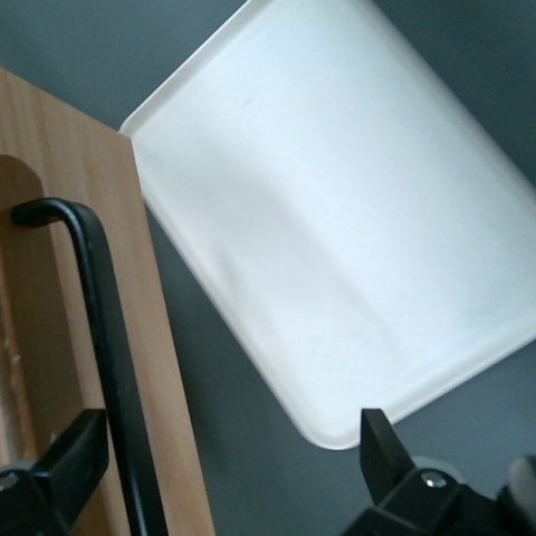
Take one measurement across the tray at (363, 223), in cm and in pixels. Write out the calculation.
Physical size ≈ 39.4 cm
Opposite edges: (228, 20), (468, 378)
Size in pixels = √((468 - 228)² + (378 - 20)²) = 431 px
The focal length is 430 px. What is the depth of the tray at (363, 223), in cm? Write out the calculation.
Depth = focal length · physical size / size in pixels = 430 · 39.4 / 431 = 39.3 cm
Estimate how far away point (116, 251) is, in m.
0.226
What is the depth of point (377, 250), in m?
0.379
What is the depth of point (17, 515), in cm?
8.5
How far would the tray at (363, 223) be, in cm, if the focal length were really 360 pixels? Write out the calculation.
Depth = focal length · physical size / size in pixels = 360 · 39.4 / 431 = 32.9 cm
